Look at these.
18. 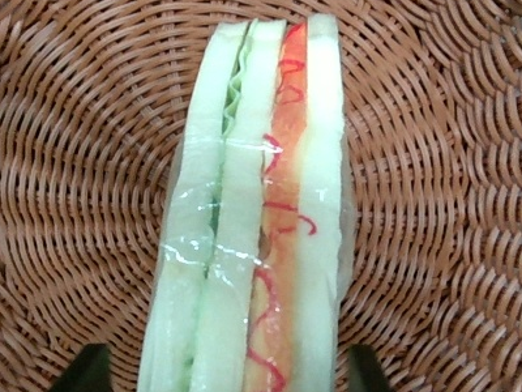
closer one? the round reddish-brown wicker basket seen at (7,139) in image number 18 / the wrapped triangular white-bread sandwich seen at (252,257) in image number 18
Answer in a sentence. Comparing the round reddish-brown wicker basket seen at (7,139) in image number 18 and the wrapped triangular white-bread sandwich seen at (252,257) in image number 18, the smaller distance from the camera belongs to the wrapped triangular white-bread sandwich.
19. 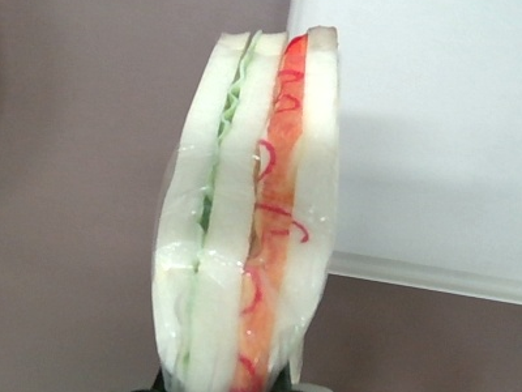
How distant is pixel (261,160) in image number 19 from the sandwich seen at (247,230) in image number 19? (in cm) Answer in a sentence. The distance from the sandwich seen at (247,230) in image number 19 to pixel (261,160) in image number 19 is 2.5 centimetres.
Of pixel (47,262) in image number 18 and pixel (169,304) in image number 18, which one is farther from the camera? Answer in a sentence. Of pixel (169,304) in image number 18 and pixel (47,262) in image number 18, the camera is farther from pixel (47,262) in image number 18.
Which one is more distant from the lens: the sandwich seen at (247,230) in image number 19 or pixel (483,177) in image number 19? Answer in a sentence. Comparing pixel (483,177) in image number 19 and the sandwich seen at (247,230) in image number 19, the more distant object is pixel (483,177) in image number 19.
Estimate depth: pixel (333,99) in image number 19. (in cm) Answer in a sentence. The scene depth at pixel (333,99) in image number 19 is 17.2 centimetres.
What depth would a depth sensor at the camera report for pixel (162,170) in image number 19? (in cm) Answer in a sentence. From where the picture was taken, pixel (162,170) in image number 19 is about 44.3 centimetres away.
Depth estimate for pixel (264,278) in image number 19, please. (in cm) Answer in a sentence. As far as I can tell, pixel (264,278) in image number 19 is 13.5 centimetres from the camera.
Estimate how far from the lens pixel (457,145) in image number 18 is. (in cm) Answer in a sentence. The range from the camera to pixel (457,145) in image number 18 is 21.2 centimetres.
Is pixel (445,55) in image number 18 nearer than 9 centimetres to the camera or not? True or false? false
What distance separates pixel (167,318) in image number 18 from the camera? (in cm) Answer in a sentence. The depth of pixel (167,318) in image number 18 is 12.7 centimetres.
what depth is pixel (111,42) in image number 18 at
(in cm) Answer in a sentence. The scene depth at pixel (111,42) in image number 18 is 21.4 centimetres.
